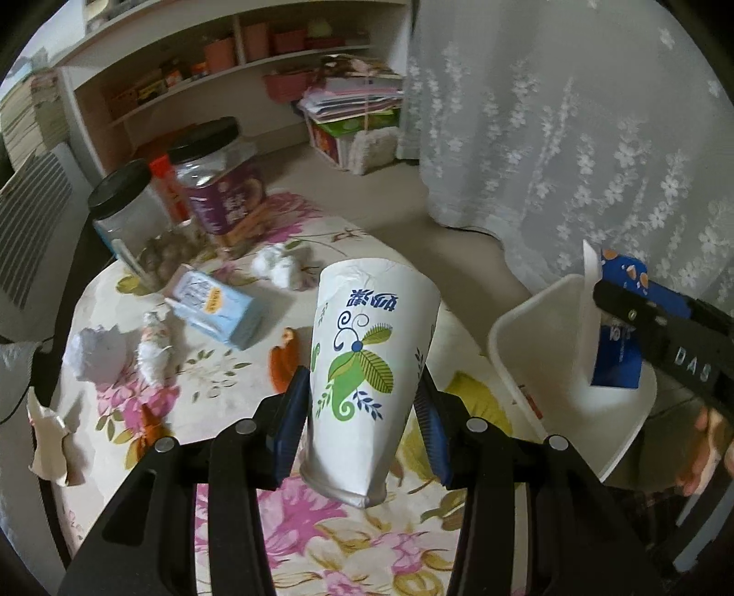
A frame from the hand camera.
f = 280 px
estimated width of the white paper cup: 3.5 cm
the purple label at pixel (225,201) range from camera: 28.6 cm
lens-to-white paper cup distance: 9.1 cm
